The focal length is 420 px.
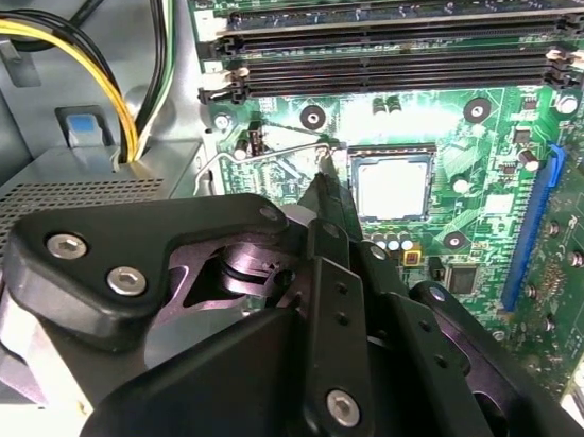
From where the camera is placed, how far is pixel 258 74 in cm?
18.5

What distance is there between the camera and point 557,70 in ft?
0.550

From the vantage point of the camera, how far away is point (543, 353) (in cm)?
20.8

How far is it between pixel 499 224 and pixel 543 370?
7.8 centimetres

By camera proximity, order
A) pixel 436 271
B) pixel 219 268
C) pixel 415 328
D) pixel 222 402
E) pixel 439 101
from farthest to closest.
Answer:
pixel 436 271 → pixel 439 101 → pixel 219 268 → pixel 415 328 → pixel 222 402

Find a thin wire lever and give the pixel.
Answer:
(303, 147)

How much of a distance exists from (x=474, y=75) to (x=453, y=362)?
13.7 centimetres

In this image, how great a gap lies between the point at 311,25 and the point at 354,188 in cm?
8.8

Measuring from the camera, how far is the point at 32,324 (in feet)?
0.229

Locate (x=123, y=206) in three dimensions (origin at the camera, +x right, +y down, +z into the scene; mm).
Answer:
(-36, -3, 90)

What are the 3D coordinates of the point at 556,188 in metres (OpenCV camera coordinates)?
(0.123, -0.014, 0.193)

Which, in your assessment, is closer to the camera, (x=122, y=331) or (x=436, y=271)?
(x=122, y=331)

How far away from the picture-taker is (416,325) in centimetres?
9.4

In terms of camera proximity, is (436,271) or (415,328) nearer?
(415,328)

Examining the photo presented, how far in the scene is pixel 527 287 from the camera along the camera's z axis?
0.220 m

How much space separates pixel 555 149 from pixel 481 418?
15.3cm

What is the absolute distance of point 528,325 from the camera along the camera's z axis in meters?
0.223

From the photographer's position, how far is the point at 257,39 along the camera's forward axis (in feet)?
0.579
